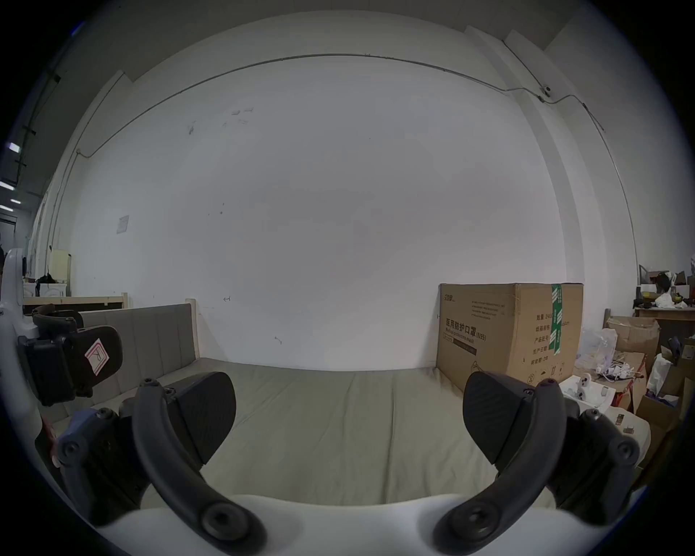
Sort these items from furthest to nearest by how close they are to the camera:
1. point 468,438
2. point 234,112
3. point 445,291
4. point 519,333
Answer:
point 234,112 > point 445,291 > point 519,333 > point 468,438

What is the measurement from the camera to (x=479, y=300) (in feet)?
2.40

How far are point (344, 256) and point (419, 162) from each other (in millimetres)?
785

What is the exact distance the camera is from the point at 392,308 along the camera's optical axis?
1.11m

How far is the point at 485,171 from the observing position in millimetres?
1116

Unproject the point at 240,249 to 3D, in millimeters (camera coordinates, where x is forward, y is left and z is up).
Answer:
(1112, 636, 173)

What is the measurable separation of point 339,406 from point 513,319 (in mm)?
702

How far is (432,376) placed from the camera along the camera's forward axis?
94.8 centimetres

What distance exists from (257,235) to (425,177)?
108.3 centimetres

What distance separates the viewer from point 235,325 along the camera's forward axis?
43.01 inches

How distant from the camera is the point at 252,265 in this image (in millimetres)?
1110

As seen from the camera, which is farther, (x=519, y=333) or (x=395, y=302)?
(x=395, y=302)

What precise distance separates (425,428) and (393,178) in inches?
49.21

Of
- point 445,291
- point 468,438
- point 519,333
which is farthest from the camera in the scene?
point 445,291

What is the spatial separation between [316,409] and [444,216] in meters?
1.21

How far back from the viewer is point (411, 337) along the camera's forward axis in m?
1.10

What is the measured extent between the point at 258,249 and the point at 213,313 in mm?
496

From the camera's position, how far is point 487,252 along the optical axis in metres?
1.11

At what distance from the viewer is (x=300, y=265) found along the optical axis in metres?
1.11

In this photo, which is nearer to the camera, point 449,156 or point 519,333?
point 519,333

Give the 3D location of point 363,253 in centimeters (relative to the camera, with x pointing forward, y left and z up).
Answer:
(111.9, -9.1, 13.4)

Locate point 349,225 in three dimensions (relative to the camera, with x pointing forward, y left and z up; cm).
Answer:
(112.3, -1.0, 29.6)

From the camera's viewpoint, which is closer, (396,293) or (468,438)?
(468,438)
